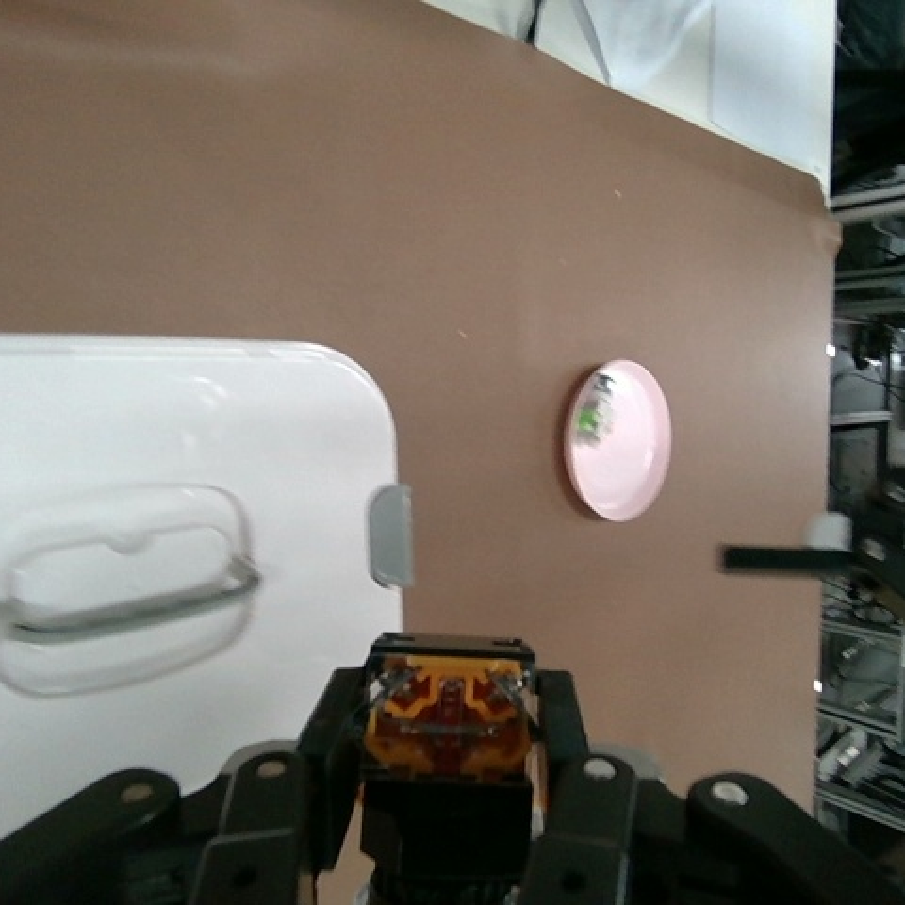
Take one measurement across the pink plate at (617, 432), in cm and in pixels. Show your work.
True size ≈ 18.2 cm
Opposite edges: (618, 361), (618, 521)
Apparent size = 521 − 361 = 160 px
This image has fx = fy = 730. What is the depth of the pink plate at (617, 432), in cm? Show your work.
Distance = focal length × true size / apparent size = 730 × 18.2 / 160 = 83.0 cm
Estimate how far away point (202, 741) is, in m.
0.383
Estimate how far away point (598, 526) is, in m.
0.840
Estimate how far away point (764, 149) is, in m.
1.061
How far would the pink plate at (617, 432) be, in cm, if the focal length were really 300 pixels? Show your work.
Distance = focal length × true size / apparent size = 300 × 18.2 / 160 = 34.1 cm
